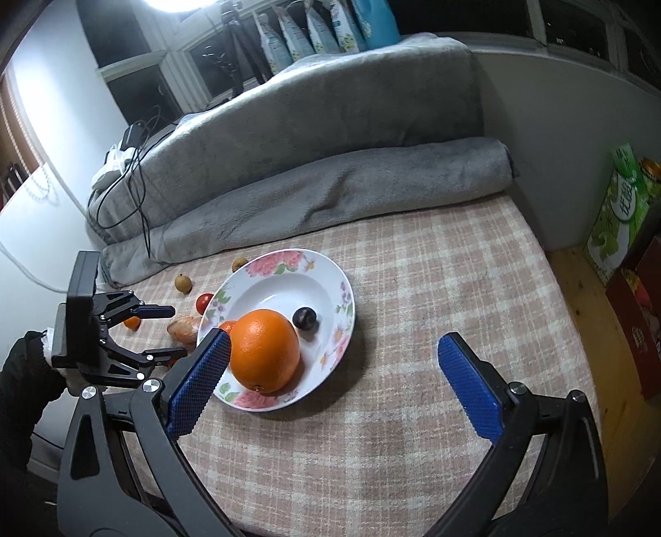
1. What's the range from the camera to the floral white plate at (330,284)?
about 9.8 inches
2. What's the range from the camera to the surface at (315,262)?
about 10.5 inches
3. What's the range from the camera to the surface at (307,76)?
about 9.6 inches
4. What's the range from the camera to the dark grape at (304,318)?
about 9.2 inches
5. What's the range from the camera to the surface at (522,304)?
about 7.3 inches
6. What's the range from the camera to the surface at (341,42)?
about 18.4 inches
